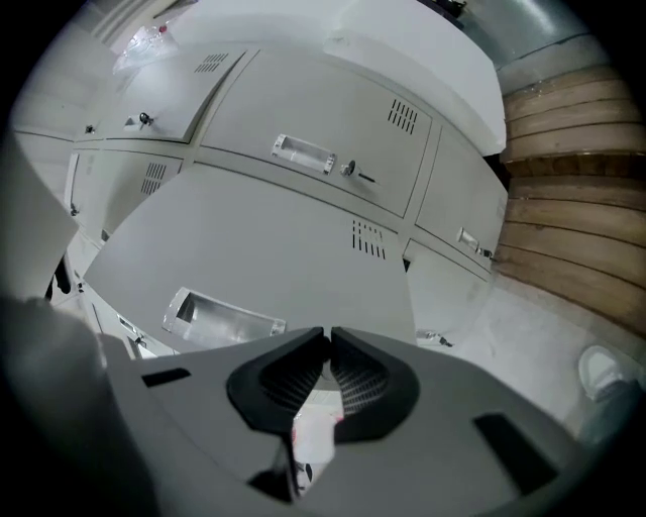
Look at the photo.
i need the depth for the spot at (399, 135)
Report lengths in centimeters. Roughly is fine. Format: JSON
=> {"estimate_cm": 24}
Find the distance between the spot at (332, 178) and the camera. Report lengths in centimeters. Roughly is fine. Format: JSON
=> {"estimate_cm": 25}
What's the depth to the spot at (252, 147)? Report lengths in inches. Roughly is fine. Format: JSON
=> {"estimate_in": 9}
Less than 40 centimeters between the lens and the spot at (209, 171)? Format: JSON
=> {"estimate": true}
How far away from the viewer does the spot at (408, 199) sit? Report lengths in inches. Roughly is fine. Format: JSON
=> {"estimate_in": 11}
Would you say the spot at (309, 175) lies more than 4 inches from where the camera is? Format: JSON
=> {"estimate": true}
